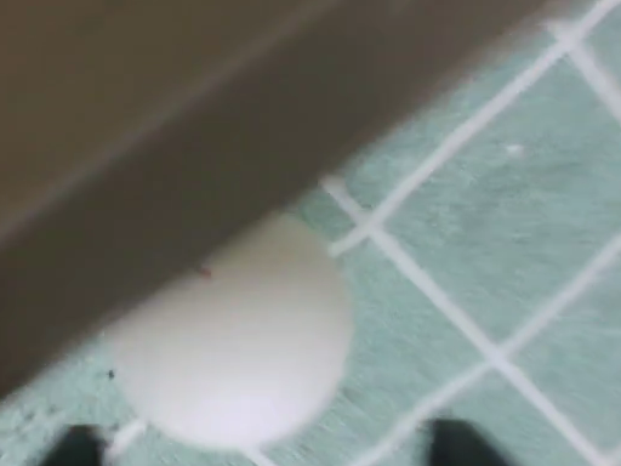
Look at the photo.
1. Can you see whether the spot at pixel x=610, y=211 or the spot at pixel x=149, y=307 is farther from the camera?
the spot at pixel x=610, y=211
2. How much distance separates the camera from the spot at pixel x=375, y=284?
roughly 19.7 centimeters
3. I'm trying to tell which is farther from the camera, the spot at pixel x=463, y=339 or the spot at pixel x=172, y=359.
the spot at pixel x=463, y=339
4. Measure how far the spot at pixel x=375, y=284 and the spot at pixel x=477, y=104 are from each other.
roughly 3.6 centimeters
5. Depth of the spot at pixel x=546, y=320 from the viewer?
roughly 20.9 centimeters
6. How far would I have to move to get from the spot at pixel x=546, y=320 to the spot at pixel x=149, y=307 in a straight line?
roughly 8.3 centimeters
